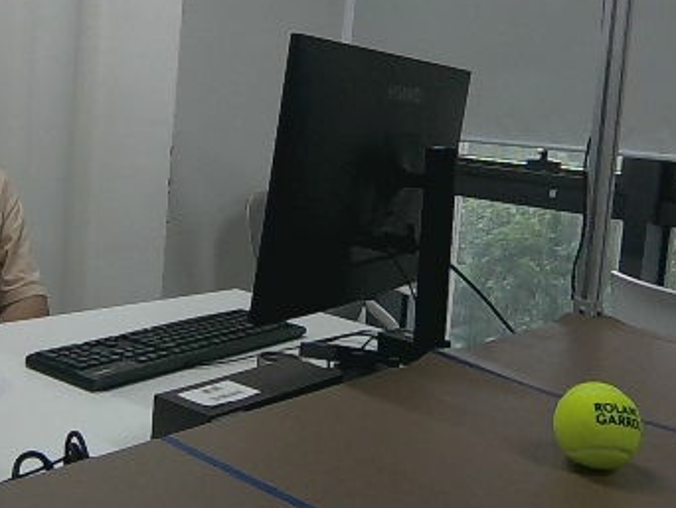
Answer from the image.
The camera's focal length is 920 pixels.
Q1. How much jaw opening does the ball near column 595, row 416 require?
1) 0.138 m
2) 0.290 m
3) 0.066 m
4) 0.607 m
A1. 3) 0.066 m

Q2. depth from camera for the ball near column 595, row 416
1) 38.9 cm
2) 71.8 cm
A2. 2) 71.8 cm

